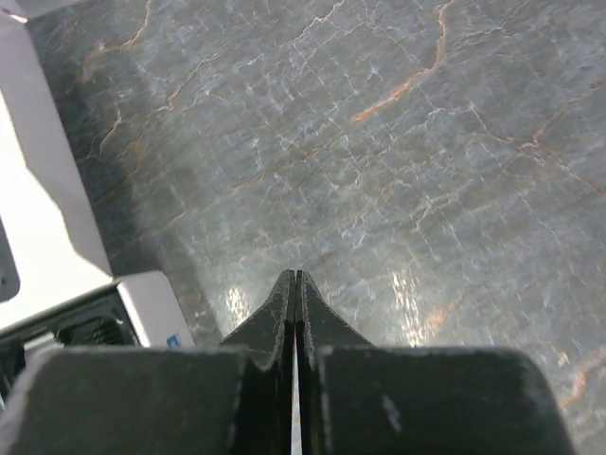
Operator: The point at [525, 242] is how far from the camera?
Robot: About 27.7 cm
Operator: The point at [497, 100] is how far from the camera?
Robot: About 27.7 cm
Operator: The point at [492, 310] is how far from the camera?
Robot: About 28.2 cm
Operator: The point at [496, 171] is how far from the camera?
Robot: About 27.9 cm
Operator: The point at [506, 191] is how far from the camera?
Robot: About 27.8 cm
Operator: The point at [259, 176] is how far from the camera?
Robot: About 30.3 cm
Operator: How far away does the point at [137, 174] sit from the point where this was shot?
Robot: About 31.7 cm
